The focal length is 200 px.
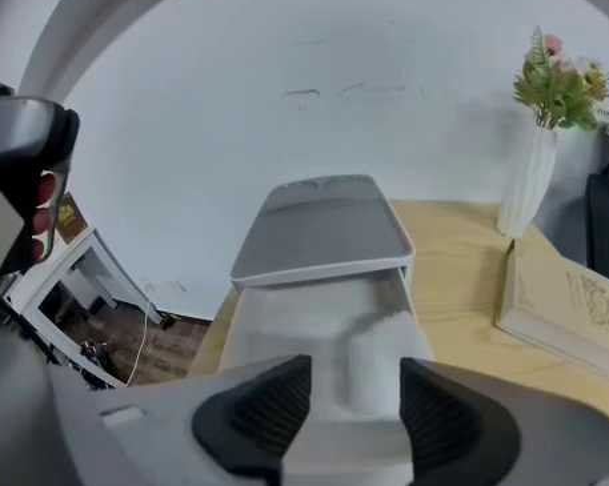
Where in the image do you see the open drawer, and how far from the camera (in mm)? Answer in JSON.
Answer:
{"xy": [267, 320], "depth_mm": 252}

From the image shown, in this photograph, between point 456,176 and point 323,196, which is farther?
point 456,176

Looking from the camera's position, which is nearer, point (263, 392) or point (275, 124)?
point (263, 392)

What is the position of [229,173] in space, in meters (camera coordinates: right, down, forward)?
(-0.201, -0.183, 0.532)

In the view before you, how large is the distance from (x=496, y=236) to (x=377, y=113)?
1.152ft

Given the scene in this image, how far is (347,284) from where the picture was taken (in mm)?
268

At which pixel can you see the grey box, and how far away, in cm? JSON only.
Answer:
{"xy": [320, 231], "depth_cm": 25.5}

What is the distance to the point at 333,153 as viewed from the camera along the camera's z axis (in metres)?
0.438

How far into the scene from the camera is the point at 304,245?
23.7 cm

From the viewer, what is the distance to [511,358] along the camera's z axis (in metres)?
0.131

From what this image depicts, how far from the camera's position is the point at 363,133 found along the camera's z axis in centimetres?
39.5

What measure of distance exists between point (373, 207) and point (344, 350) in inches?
7.80

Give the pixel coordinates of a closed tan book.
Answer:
[571, 300]

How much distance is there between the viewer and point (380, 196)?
0.985 ft

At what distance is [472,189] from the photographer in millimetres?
382

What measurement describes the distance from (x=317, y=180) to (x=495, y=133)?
41.3 centimetres

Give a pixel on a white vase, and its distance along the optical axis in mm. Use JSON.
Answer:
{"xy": [528, 177], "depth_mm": 205}

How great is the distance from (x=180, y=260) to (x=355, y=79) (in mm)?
867

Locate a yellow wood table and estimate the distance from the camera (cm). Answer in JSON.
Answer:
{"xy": [459, 266], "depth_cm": 25.6}

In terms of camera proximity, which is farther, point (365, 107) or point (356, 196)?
point (365, 107)

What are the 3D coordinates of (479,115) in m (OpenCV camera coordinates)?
(0.348, -0.286, 0.288)

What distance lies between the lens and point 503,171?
32.7cm
